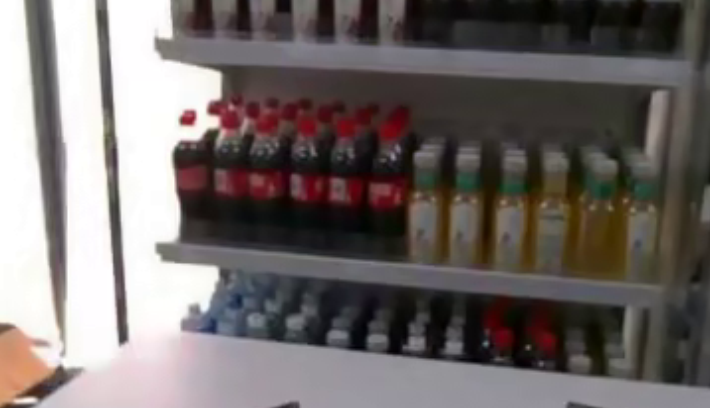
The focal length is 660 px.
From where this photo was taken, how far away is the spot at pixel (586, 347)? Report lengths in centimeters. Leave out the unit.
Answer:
119
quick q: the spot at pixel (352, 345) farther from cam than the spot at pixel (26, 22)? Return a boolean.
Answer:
false
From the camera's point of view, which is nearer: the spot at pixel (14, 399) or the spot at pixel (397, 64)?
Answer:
spot at pixel (397, 64)
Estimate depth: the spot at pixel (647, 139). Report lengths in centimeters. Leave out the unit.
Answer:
131
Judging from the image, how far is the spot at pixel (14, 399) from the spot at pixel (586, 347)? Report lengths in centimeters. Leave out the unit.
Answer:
166
